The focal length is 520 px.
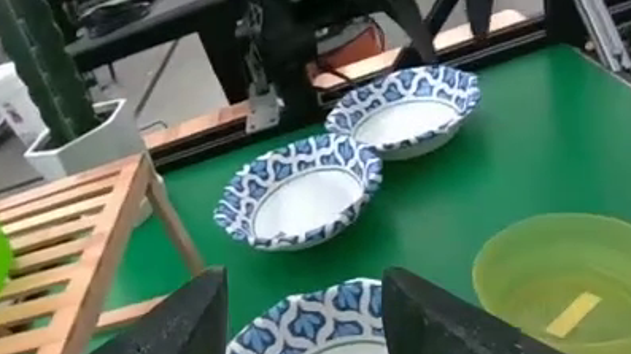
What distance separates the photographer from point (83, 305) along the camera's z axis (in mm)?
276

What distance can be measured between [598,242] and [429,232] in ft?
0.47

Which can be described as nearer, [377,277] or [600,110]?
[377,277]

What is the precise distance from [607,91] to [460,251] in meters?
0.29

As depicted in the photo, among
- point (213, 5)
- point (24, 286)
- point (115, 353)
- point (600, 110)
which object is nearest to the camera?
point (115, 353)

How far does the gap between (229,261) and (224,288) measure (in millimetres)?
463

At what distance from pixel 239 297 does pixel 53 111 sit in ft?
1.12

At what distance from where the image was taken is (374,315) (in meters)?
0.39

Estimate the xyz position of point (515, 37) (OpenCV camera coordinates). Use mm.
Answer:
(279, -197, 769)

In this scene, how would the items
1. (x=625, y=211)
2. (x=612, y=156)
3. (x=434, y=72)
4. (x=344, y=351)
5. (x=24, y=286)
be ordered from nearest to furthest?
(x=24, y=286), (x=344, y=351), (x=625, y=211), (x=612, y=156), (x=434, y=72)

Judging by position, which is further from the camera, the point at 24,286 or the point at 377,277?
the point at 377,277

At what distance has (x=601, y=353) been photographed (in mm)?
307

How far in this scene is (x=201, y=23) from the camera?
3.719ft

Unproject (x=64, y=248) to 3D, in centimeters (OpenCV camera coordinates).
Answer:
(-17.0, 4.8, 33.0)

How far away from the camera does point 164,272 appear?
569 mm

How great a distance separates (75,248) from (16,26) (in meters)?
0.37

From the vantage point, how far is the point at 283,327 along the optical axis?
0.40m

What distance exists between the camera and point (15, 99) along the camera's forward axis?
413.2 cm

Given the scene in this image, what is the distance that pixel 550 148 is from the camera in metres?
0.56

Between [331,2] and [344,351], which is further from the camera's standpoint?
[344,351]

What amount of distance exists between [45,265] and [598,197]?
45.3cm

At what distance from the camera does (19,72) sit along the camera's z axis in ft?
1.94

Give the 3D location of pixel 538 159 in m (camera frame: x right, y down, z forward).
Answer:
(0.221, -0.017, 0.545)
